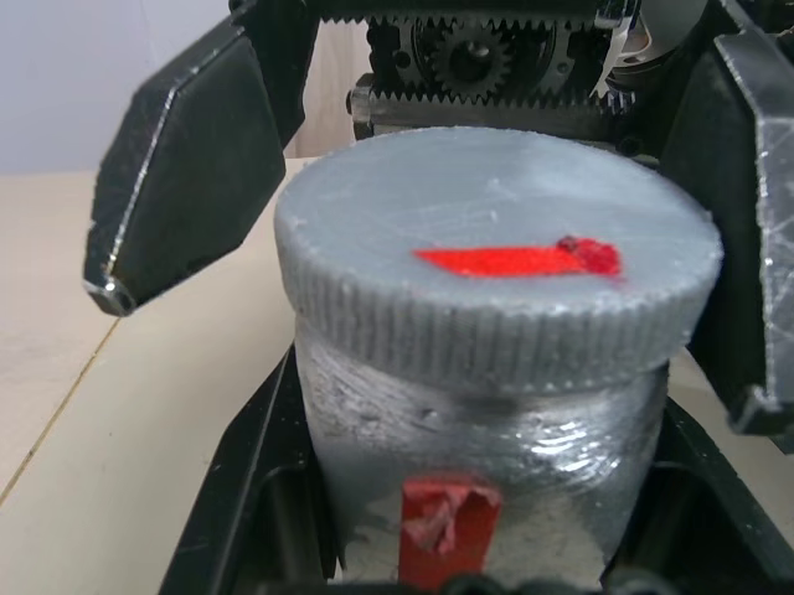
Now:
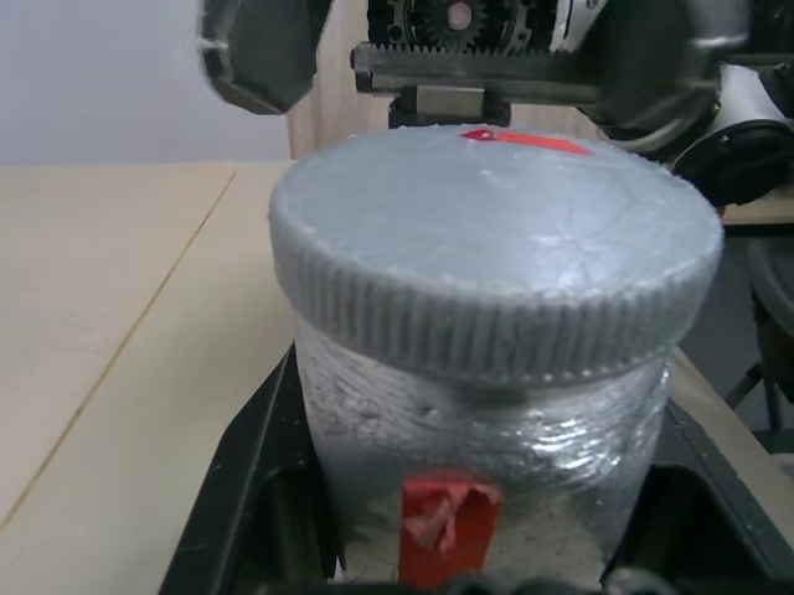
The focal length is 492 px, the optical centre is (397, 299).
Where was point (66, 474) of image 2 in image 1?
[33, 509]
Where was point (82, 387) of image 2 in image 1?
[55, 412]
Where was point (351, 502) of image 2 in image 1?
on the gripper
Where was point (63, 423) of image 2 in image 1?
[33, 452]
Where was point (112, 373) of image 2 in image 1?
[87, 397]
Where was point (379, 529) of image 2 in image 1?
on the gripper
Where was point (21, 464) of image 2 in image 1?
out of view
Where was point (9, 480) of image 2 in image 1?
out of view
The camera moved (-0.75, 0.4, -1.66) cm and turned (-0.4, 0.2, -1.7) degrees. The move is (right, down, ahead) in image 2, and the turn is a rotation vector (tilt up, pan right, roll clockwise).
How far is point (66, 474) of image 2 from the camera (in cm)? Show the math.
Match in image 1: (33, 509)
Lens distortion: small
Without the rotation = (33, 509) rotated by (0.4, -0.2, 1.7) degrees = (25, 495)
Shift in x = 25 - 66 = -41 px
Pixels from centre = 25 - 397 = -372 px
Depth = (focal length · move right - pixels from centre · move ahead) / shift = (492 · (-0.75) - (-372) · (-1.66)) / (-41) = (-369 - 617.52) / (-41) = -986.52 / (-41) = 24.1 cm
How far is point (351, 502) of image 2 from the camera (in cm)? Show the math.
Match in image 1: it moves with the camera, so can't triangulate
Depth by eye ≈ 6.1 cm
